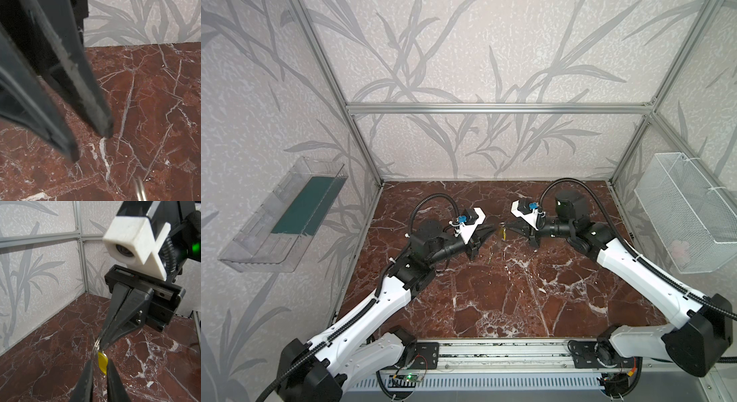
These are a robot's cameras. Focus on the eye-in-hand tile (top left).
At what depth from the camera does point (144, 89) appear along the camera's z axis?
0.563 m

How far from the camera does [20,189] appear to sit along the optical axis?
0.423 meters

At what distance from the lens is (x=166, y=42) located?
0.764 metres

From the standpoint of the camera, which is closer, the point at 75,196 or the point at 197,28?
the point at 75,196

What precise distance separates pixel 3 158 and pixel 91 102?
415 mm

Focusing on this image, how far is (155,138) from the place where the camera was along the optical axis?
46.7 cm

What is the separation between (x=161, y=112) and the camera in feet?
1.683

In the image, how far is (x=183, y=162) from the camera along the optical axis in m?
0.426

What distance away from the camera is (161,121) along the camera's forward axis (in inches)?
19.48

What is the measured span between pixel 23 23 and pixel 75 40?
0.154 ft

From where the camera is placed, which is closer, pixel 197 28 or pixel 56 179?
pixel 56 179

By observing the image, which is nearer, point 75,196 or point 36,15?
point 36,15

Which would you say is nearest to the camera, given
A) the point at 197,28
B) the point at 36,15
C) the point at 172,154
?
the point at 36,15

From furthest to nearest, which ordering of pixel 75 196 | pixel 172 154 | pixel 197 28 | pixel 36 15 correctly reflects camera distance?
pixel 197 28 > pixel 172 154 > pixel 75 196 > pixel 36 15

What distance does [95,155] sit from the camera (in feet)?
1.488

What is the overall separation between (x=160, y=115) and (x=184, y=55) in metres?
0.236

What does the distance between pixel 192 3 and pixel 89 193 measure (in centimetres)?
58.7

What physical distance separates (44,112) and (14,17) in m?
0.065

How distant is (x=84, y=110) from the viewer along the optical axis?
4.36 inches

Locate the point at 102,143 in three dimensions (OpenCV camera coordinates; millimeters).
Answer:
(9, 80, 470)

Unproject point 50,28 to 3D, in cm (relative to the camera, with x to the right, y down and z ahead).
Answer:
(-1.9, -2.7, 10.3)

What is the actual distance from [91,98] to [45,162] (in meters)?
0.383

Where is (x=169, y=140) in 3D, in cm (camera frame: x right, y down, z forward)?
(14.2, 7.8, 46.1)
